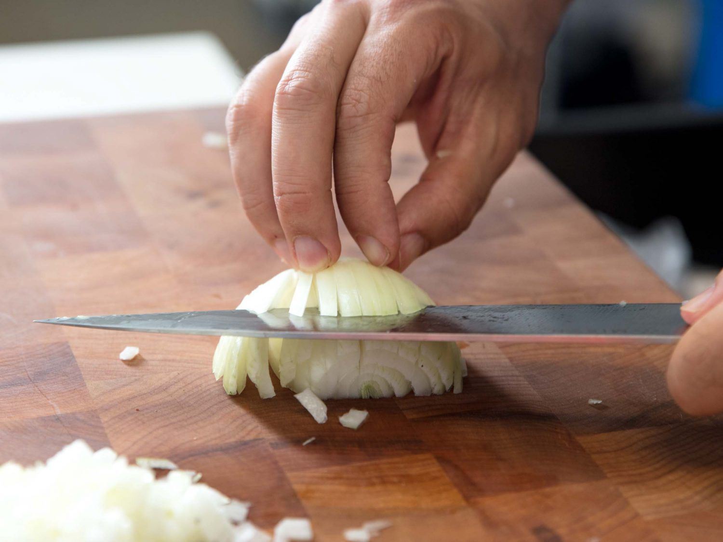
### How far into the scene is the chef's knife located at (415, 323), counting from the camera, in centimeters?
41 cm

